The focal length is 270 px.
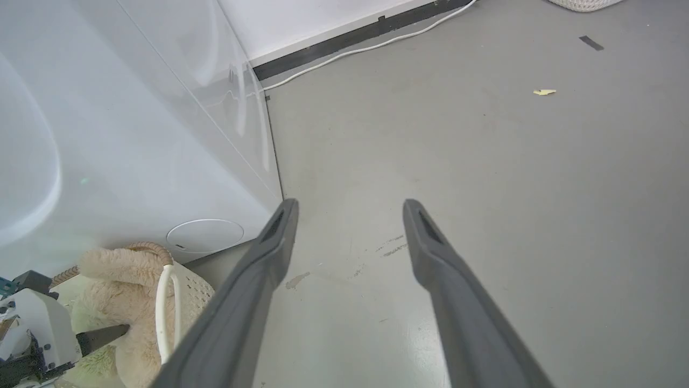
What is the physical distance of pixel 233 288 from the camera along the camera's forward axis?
6.9cm

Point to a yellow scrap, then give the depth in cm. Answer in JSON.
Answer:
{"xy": [543, 92], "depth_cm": 55.0}

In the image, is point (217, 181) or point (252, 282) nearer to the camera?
point (252, 282)

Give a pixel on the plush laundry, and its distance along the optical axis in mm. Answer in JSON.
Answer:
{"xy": [124, 274], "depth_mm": 332}

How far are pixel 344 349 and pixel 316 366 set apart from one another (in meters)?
0.048

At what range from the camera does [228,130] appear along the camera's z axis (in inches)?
14.48

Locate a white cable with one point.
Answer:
(366,49)

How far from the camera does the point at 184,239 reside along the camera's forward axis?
0.413 meters

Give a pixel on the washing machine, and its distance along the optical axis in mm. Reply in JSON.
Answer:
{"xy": [107, 135], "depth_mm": 243}

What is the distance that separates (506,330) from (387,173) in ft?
1.559

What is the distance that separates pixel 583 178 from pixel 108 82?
0.651m

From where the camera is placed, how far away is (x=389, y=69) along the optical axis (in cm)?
69.2

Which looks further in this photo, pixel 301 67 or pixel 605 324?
pixel 301 67

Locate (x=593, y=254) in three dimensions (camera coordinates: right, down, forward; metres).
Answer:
(0.373, 0.095, 0.375)

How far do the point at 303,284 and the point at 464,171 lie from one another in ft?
1.175

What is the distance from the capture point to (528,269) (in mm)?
386

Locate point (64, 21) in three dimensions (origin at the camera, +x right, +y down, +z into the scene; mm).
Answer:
(-192, -116, 170)

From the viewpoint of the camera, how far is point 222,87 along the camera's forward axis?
409 mm

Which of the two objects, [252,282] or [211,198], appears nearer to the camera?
[252,282]

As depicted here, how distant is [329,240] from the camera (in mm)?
479

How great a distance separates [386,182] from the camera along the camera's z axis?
0.518 meters
